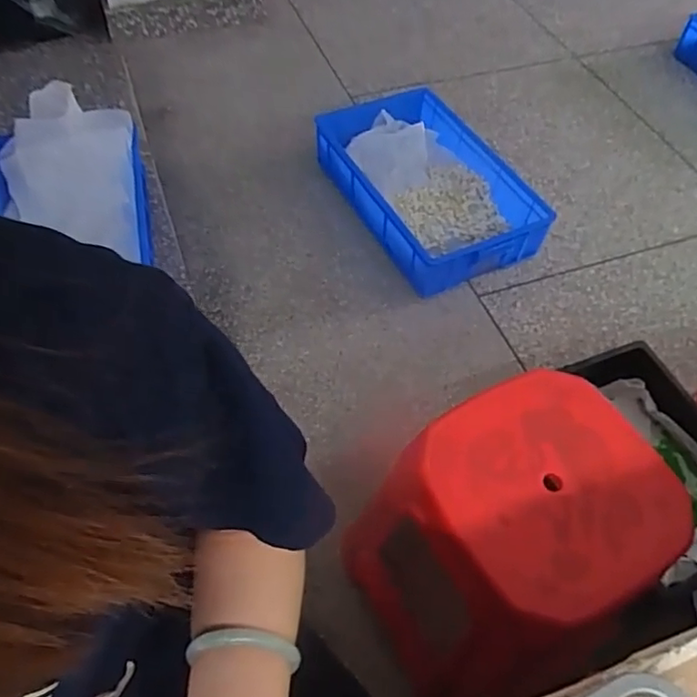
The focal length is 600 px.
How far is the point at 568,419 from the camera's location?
0.827m

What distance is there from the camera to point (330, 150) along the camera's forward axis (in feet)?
5.818

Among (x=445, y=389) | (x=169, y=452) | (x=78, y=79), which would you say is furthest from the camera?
(x=78, y=79)

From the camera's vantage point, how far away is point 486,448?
788 millimetres

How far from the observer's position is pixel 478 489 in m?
0.757

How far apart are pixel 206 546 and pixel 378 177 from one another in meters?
1.641

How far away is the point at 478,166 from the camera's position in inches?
74.16

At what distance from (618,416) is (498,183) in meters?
1.159

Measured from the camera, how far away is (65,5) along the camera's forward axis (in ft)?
7.232

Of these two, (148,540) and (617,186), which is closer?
(148,540)

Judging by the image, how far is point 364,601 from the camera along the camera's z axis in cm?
111.1

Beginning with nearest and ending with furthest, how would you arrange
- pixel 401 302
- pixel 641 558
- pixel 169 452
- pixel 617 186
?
pixel 169 452, pixel 641 558, pixel 401 302, pixel 617 186

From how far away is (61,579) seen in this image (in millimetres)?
192

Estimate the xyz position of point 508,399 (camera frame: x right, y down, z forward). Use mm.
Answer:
(222, 70, 828)

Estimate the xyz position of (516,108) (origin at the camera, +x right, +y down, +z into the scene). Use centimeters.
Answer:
(61.1, -87.3, 217.4)

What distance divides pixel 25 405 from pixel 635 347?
136.5 centimetres

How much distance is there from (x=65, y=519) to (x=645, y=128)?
247.6cm

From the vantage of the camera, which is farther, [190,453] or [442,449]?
[442,449]

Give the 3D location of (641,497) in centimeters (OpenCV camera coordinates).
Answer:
(37.8, 19.2, 77.2)

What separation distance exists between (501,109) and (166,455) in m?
2.283

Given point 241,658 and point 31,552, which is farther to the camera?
point 241,658

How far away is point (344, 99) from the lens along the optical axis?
2.214 metres

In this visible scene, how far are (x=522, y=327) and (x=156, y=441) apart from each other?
57.53 inches
